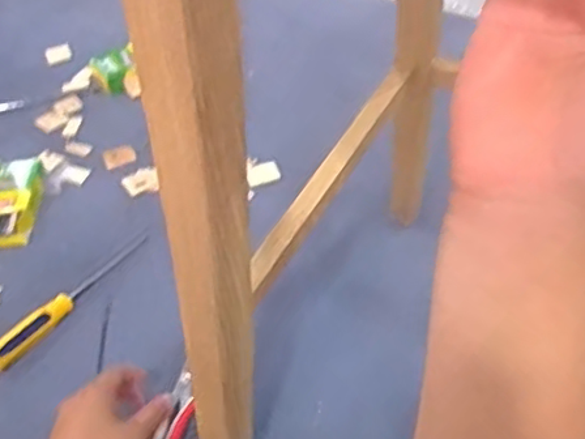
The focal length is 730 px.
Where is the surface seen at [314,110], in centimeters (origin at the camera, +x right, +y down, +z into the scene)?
(3.4, -17.5, 116.7)

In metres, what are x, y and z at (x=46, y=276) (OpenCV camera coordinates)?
(-0.320, 0.074, 0.940)

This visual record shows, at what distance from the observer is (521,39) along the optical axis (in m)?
0.291

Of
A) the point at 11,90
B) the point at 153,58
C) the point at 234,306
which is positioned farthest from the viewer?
the point at 11,90

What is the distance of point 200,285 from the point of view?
0.505 meters

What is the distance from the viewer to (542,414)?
0.918 feet

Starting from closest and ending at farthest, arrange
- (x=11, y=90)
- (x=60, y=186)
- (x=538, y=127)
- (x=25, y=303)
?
(x=538, y=127)
(x=25, y=303)
(x=60, y=186)
(x=11, y=90)

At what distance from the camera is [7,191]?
3.335 ft

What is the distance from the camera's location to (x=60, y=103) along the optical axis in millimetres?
1216

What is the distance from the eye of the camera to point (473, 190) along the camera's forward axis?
0.928ft

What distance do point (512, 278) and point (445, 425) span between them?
0.071 m

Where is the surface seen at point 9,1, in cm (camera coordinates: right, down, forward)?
(-59.4, -45.6, 150.5)

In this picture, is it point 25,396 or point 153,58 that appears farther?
point 25,396

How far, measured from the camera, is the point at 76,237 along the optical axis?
997 mm

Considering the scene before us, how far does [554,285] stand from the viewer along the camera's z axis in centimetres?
27.4

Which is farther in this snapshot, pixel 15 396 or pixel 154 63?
pixel 15 396

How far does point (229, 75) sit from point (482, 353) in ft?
0.693

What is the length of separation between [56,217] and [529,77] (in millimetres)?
864

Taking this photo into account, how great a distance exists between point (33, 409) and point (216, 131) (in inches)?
21.18

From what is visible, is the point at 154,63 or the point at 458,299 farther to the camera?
the point at 154,63

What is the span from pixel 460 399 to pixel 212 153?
0.205 meters

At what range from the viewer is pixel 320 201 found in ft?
2.143

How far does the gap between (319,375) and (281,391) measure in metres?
0.046
